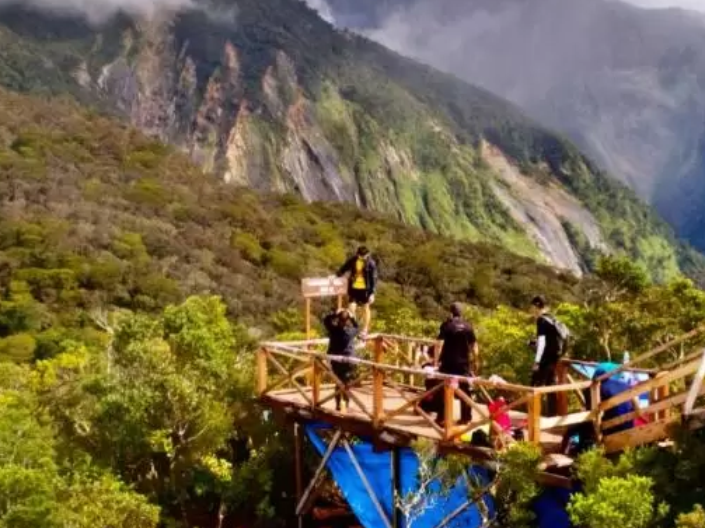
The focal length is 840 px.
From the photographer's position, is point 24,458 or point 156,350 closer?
point 24,458

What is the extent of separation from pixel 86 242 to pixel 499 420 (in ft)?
189

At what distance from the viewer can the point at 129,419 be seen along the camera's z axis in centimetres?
1414

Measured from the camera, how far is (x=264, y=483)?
48.8 ft

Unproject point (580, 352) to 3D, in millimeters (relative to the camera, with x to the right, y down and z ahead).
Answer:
(4868, 1870, 18003)

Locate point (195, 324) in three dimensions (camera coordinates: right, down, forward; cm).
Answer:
(-289, 110, 1572)

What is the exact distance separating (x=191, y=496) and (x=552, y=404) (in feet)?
21.8

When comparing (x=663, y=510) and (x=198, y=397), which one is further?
(x=198, y=397)

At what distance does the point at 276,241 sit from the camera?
244 ft

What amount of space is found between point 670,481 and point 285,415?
7.28 m

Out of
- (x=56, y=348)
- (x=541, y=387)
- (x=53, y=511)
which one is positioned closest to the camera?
(x=541, y=387)

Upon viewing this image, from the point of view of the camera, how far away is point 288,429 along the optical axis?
15.7 metres

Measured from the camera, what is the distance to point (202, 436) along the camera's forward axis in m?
14.6

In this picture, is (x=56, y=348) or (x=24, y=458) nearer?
(x=24, y=458)

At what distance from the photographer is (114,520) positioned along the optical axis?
12.5 m

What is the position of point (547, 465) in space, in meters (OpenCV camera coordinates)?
(2.23, 2.30, 9.76)

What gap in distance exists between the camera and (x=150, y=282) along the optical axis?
56.3 meters

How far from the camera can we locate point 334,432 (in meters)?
13.5

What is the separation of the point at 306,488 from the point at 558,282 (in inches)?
2641

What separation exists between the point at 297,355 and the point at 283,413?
1.60 metres

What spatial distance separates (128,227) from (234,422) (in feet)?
183

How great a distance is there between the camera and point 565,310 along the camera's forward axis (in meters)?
18.5

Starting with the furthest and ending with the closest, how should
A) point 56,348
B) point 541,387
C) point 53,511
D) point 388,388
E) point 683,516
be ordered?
point 56,348, point 388,388, point 53,511, point 541,387, point 683,516
